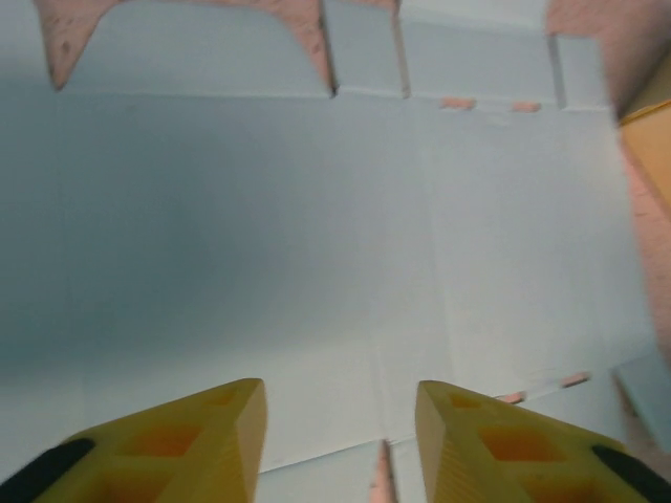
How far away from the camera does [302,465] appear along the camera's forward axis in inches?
6.01

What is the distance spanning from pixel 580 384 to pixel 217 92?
22.2cm

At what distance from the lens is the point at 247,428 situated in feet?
0.259

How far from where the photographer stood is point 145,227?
14.4 centimetres

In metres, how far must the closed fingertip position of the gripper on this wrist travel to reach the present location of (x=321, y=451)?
0.076

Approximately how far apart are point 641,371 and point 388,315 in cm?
16.3

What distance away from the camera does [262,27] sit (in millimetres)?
170

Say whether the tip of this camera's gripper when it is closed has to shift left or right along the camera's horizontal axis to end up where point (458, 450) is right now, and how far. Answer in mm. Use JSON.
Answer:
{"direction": "right", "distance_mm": 18}

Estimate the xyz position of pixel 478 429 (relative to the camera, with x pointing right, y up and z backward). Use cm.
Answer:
(2.4, -3.0, -6.9)

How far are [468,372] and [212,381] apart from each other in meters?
0.112

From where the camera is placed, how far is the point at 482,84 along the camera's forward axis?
0.211 meters

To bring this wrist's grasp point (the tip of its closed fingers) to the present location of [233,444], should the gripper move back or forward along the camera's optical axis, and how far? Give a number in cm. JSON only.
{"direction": "back", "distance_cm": 2.3}

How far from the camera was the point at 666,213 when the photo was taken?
0.253 m

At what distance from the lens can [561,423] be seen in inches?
2.76

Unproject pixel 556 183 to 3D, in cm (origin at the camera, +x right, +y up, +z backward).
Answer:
(12.0, 3.6, -22.1)

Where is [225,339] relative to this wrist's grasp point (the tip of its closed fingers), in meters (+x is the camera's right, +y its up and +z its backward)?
(-0.041, 0.002, -0.056)

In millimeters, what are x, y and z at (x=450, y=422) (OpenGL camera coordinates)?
(20, -30, -70)

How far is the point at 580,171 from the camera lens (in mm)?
229

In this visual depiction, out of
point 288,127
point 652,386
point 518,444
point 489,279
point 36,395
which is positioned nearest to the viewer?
point 518,444

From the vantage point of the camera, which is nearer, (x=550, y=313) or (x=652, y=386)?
(x=550, y=313)

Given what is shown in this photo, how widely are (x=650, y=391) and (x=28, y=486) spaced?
0.282m

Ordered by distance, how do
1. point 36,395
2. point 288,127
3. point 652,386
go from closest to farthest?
point 36,395, point 288,127, point 652,386

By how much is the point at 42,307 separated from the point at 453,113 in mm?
189

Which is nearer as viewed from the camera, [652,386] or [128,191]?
[128,191]

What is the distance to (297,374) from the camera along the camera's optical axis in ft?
0.514

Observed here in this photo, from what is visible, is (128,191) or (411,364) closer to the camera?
(128,191)

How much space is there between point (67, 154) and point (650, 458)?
311 millimetres
